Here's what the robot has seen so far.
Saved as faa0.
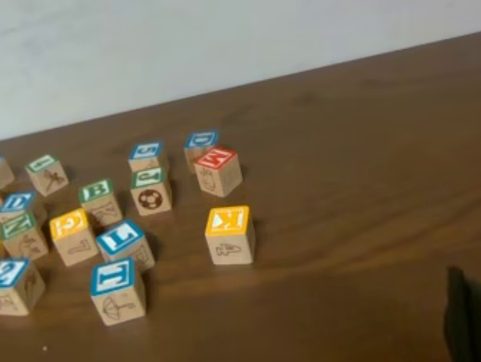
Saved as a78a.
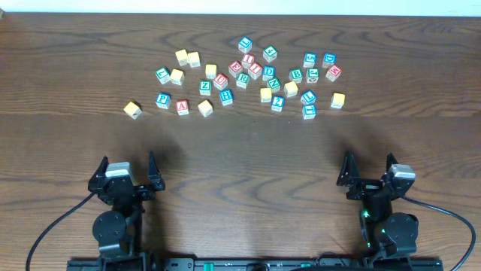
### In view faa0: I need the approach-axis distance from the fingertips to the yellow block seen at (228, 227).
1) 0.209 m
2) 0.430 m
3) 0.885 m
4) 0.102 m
1

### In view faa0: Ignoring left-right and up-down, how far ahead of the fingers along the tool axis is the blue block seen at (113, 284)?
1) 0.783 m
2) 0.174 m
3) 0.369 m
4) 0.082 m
2

